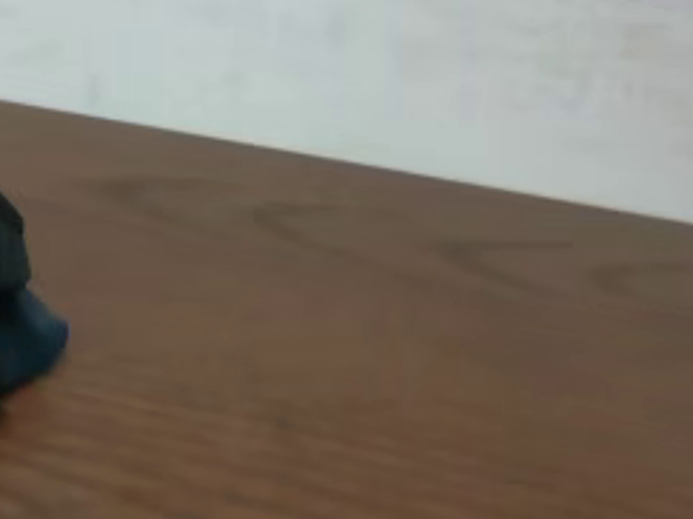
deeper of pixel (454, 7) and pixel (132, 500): pixel (454, 7)
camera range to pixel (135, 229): 479 millimetres
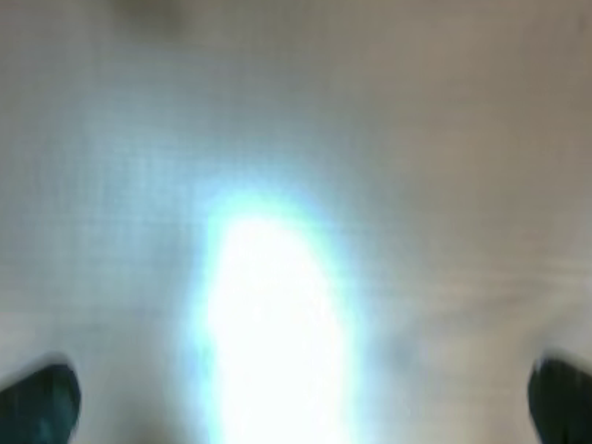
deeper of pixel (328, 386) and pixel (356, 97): pixel (328, 386)
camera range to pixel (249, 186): 223 millimetres
